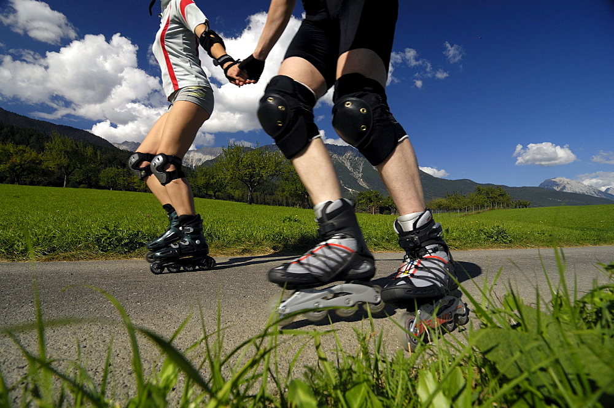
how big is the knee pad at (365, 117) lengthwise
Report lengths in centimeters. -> It's 27.0 cm long.
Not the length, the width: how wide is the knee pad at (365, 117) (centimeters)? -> I'd estimate 16.0 cm.
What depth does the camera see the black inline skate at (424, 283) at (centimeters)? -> Depth: 89.0 cm.
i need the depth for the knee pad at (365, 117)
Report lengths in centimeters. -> 106.6 cm, roughly.
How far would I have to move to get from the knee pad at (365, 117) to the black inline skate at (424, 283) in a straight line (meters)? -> Straight line: 0.483 m.
